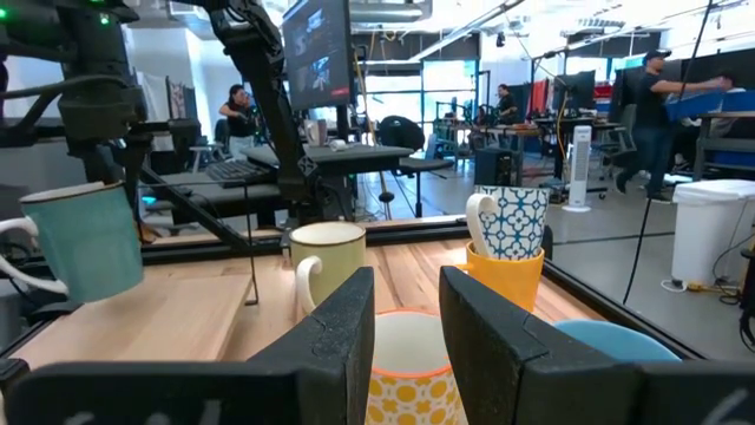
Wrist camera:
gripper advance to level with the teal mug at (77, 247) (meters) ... 0.27
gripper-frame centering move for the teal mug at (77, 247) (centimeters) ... left by 33 and down by 12
